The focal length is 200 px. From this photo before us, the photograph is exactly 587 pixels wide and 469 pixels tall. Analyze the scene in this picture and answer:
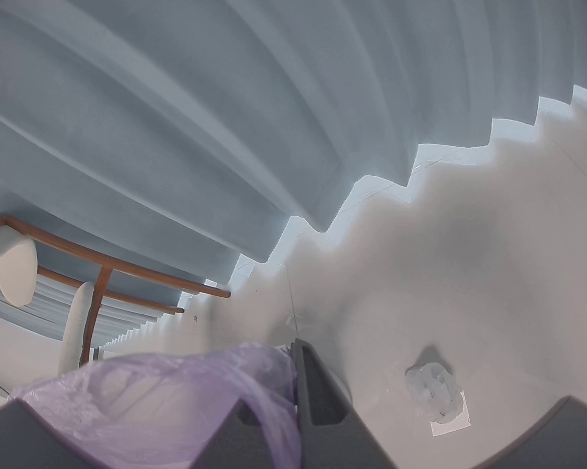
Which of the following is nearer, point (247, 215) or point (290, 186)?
point (290, 186)

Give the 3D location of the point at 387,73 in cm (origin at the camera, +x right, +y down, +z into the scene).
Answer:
(14.0, -24.5, 23.5)

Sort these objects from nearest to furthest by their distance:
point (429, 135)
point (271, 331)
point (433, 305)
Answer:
1. point (433, 305)
2. point (429, 135)
3. point (271, 331)

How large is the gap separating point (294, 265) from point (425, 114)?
49.3cm

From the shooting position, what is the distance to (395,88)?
0.862ft

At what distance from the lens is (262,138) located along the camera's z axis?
0.964 feet

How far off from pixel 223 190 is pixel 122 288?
2.022 feet

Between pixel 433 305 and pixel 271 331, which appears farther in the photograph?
pixel 271 331

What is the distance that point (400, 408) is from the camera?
0.836 ft

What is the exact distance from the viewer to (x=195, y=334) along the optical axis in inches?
27.37

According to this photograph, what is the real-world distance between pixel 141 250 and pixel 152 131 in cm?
30.2

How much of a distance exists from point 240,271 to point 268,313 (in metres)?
0.214

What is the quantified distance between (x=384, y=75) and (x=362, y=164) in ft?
0.734

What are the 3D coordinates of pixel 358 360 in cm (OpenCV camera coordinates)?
(13.2, 25.3, 34.4)

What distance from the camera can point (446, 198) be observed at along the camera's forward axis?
1.224 ft

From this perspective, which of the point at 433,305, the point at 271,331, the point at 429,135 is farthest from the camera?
the point at 271,331

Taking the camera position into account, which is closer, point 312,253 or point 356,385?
point 356,385

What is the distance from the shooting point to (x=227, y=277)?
2.116 feet

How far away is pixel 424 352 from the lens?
0.281m

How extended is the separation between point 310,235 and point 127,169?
461mm

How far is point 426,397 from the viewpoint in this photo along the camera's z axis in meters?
0.206

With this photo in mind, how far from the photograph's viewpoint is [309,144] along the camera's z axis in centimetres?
35.9

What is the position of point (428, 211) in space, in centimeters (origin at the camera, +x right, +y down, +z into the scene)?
(30.0, -5.4, 38.8)
